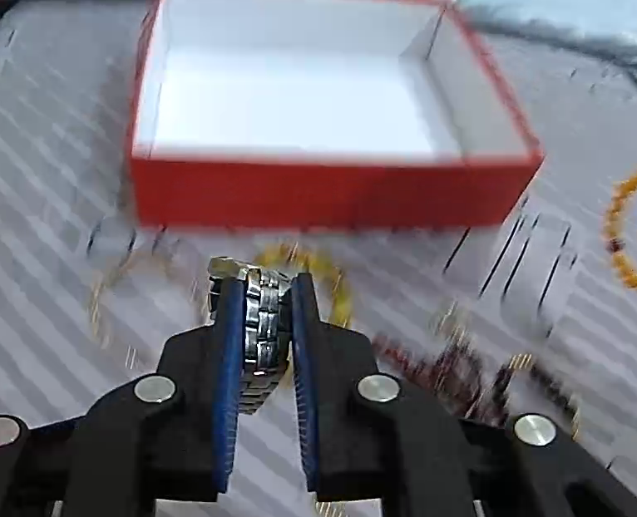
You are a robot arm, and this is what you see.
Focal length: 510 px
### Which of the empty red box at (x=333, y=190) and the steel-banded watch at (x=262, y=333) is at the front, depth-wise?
The steel-banded watch.

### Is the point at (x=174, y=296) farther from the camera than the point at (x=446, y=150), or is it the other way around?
The point at (x=446, y=150).

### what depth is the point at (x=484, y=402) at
Around 10.4 inches.

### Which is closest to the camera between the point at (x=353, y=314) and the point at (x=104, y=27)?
The point at (x=353, y=314).

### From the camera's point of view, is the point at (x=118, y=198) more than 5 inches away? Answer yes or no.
Yes.

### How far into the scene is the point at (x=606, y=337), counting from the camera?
Around 11.7 inches.

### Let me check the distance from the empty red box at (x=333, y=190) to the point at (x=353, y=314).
Around 2.7 inches.

